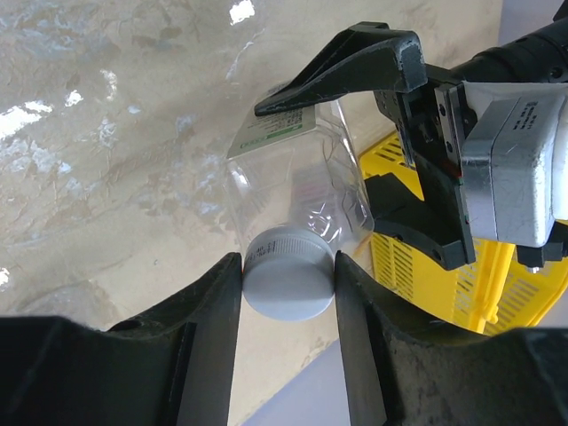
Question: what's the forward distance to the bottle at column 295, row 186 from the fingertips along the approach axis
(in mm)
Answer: About 46 millimeters along the axis.

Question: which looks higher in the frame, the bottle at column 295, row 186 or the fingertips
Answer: The bottle at column 295, row 186 is higher in the frame.

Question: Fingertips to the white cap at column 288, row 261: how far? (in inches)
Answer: About 0.5 inches from the white cap at column 288, row 261.

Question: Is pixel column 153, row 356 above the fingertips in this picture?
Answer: No.

